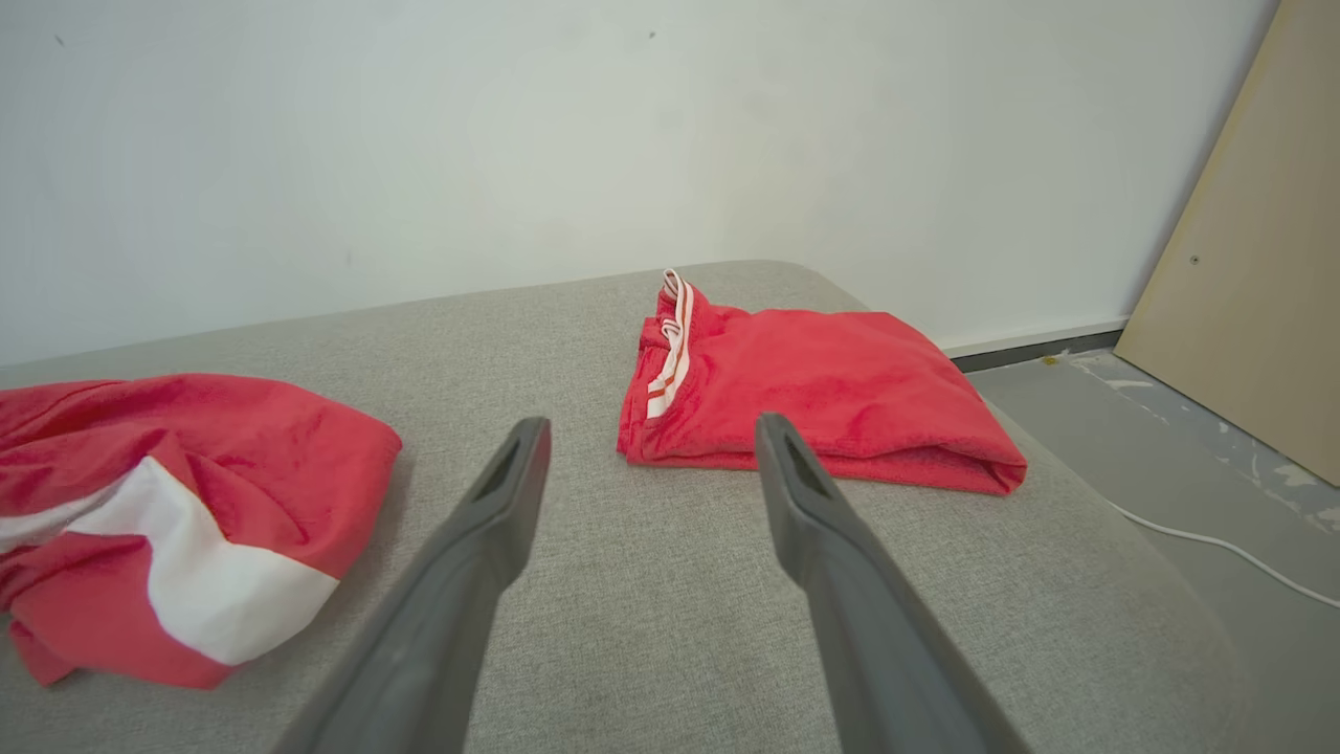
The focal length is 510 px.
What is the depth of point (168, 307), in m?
0.57
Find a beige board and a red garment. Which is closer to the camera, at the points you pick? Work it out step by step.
Beige board: pixel (1230, 333), depth ≈ 79.4 cm
Red garment: pixel (895, 422), depth ≈ 27.1 cm
Comparison: 27.1 < 79.4
Closer to the camera: red garment
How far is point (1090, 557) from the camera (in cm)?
24.2
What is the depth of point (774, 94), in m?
0.61
